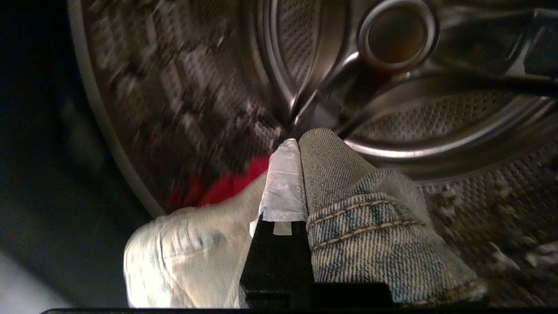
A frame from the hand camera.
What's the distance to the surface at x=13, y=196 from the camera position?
About 197 millimeters.

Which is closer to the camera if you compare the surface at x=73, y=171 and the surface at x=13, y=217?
The surface at x=13, y=217.

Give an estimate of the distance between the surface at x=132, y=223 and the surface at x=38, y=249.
About 81 millimeters.

